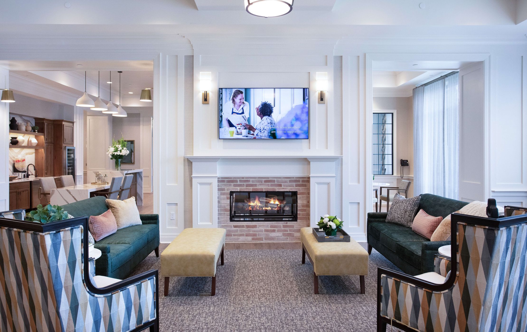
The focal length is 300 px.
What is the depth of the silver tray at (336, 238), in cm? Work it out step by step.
Opposite edges: (313, 234), (350, 236)
Physical span ≈ 35.5 cm
Apparent span = sqrt((350 - 313)^2 + (236 - 234)^2) = 37 px
Depth = focal length * physical span / apparent span = 300 * 35.5 / 37 = 287.8 cm
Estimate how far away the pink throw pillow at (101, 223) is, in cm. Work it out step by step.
Opposite edges: (90, 231), (115, 218)
Physical span ≈ 28.4 cm
Apparent span = sqrt((115 - 90)^2 + (231 - 218)^2) = 28 px
Depth = focal length * physical span / apparent span = 300 * 28.4 / 28 = 304.3 cm
